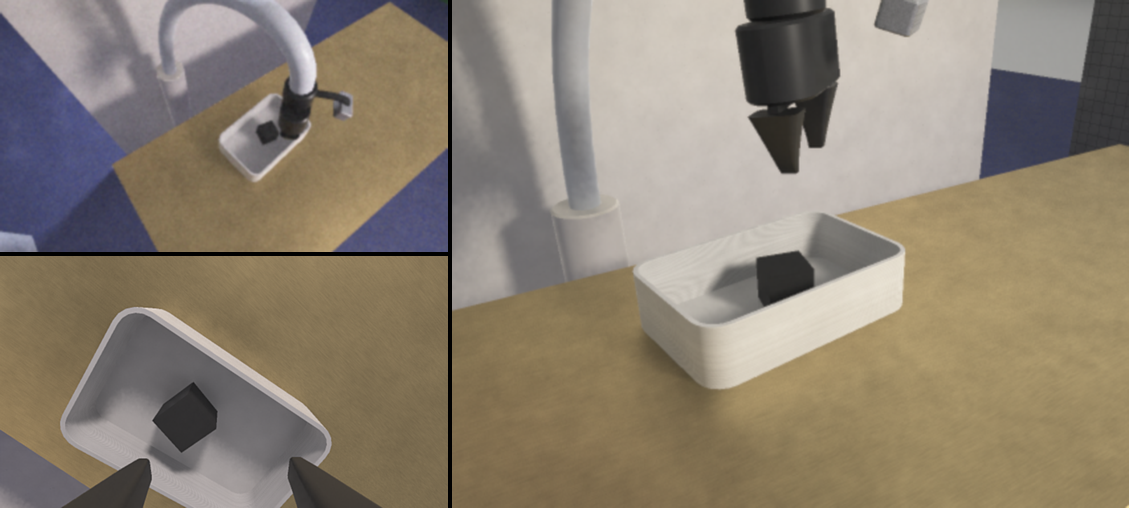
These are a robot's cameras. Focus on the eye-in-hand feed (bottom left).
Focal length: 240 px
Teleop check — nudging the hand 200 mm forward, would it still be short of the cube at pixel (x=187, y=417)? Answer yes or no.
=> No
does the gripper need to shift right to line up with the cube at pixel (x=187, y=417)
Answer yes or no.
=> No
